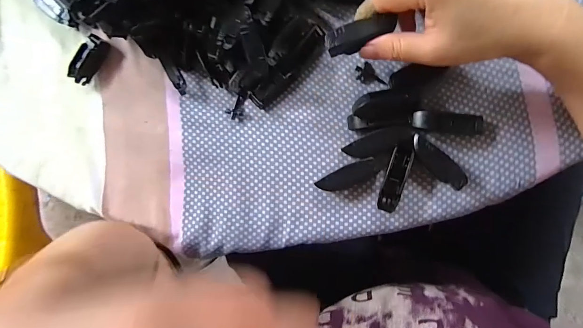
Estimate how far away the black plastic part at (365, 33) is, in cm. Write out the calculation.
Edge pixels: (327, 47), (398, 18)
Actual span ≈ 5.8 cm
Apparent span = √((398 − 327)² + (47 − 18)²) = 77 px
Focal length ≈ 320 px
Depth = focal length × actual span ÷ apparent span = 320 × 5.8 ÷ 77 = 24.1 cm
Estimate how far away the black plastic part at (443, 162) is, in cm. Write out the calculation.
Edge pixels: (412, 139), (463, 186)
Actual span ≈ 5.6 cm
Apparent span = √((463 − 412)² + (186 − 139)²) = 69 px
Depth = focal length × actual span ÷ apparent span = 320 × 5.6 ÷ 69 = 26.0 cm
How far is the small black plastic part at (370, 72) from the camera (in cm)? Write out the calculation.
Edge pixels: (365, 61), (385, 84)
Actual span ≈ 2.7 cm
Apparent span = √((385 − 365)² + (84 − 61)²) = 30 px
Depth = focal length × actual span ÷ apparent span = 320 × 2.7 ÷ 30 = 28.8 cm
